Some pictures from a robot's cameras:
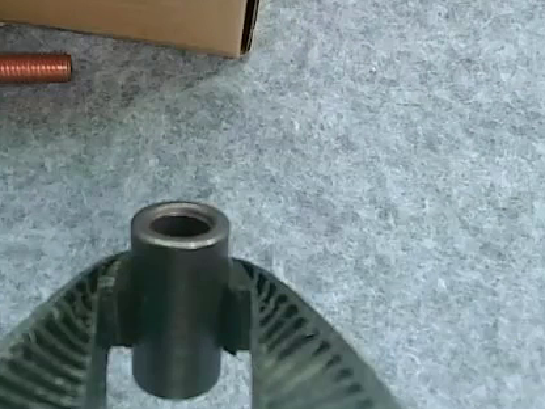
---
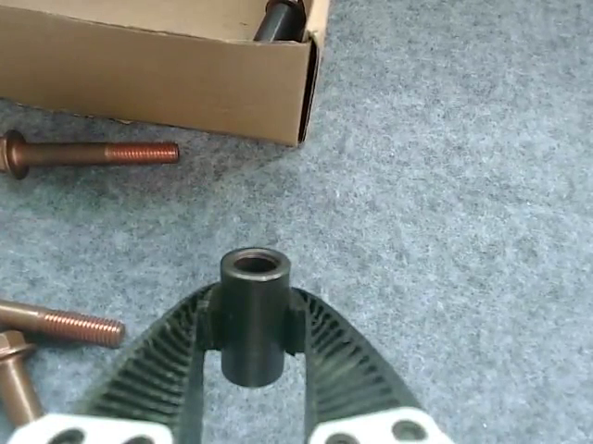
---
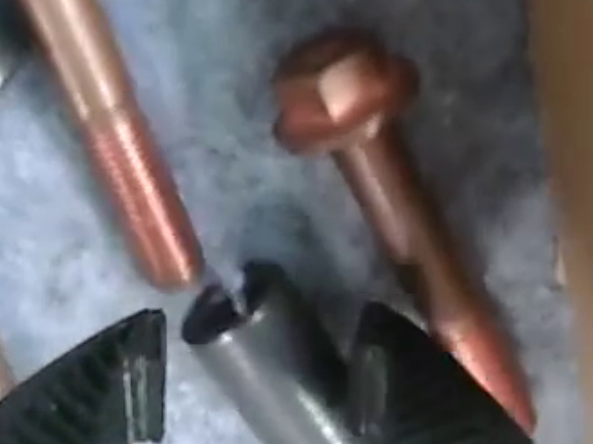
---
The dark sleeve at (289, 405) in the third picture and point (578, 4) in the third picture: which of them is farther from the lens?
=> dark sleeve at (289, 405) in the third picture
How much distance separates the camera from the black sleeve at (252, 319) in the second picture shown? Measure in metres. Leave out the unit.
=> 0.110
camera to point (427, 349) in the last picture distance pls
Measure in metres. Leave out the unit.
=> 0.114
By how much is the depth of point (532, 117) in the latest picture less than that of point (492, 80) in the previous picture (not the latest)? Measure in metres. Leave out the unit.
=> 0.087
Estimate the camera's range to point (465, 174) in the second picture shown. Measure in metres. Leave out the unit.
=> 0.189
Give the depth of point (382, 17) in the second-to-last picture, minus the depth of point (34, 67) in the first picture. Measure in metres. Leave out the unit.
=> 0.050
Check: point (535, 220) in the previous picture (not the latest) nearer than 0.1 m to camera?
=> no
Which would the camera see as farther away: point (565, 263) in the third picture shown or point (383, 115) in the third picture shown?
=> point (565, 263) in the third picture shown
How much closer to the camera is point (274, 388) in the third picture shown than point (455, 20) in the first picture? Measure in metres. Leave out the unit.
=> 0.078
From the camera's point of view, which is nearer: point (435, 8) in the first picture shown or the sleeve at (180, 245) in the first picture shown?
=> sleeve at (180, 245) in the first picture shown
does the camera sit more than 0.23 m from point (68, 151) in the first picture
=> no
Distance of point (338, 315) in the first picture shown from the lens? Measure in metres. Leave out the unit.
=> 0.168
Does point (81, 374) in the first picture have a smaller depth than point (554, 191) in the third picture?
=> yes
